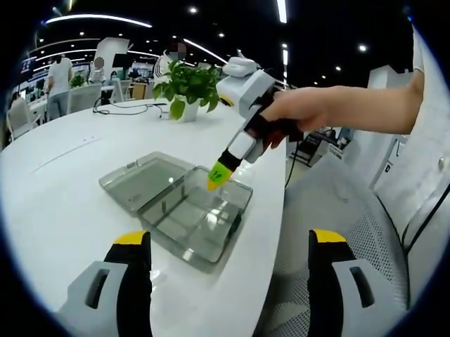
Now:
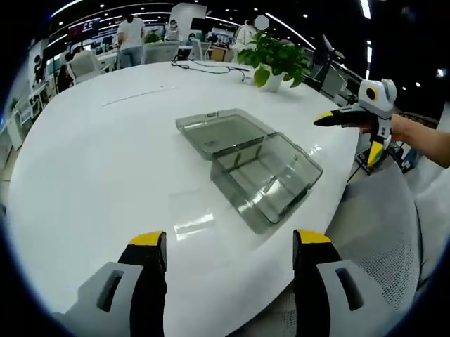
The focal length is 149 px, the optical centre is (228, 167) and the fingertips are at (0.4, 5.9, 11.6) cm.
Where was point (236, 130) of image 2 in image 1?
[158, 175]
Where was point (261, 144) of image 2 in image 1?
[183, 185]
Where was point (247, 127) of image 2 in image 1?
[168, 168]
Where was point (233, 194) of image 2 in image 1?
[169, 245]
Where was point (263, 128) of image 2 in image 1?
[183, 166]
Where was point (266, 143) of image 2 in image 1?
[189, 180]
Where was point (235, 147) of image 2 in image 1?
[158, 197]
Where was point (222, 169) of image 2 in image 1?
[150, 224]
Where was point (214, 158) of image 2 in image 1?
[139, 215]
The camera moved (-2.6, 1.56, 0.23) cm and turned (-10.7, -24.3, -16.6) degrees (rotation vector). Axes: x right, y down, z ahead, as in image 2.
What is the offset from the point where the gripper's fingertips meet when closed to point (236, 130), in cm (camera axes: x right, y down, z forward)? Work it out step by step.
In image 1: (158, 175)
Lens distortion: small
Without the rotation = (158, 175) rotated by (10.7, 24.3, 16.6) degrees = (229, 138)
Shift in y = 138 - 130 = 8 px, too small to triangulate
Estimated depth ≈ 28.4 cm
Right of the camera ≈ 1.7 cm
Down from the camera ≈ -7.4 cm
Offset = (right, down, depth) - fingertips = (1.7, -7.4, 28.4) - (0.4, 5.9, 11.6) = (1.3, -13.3, 16.8) cm
If I closed now, would that point be between the fingertips? no
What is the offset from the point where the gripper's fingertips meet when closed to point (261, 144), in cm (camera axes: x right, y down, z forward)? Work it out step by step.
In image 1: (183, 185)
Lens distortion: too large to triangulate
Estimated depth ≈ 26.0 cm
Right of the camera ≈ 5.9 cm
Down from the camera ≈ -4.1 cm
Offset = (right, down, depth) - fingertips = (5.9, -4.1, 26.0) - (0.4, 5.9, 11.6) = (5.5, -10.0, 14.4) cm
If I closed now, would that point be between the fingertips? no
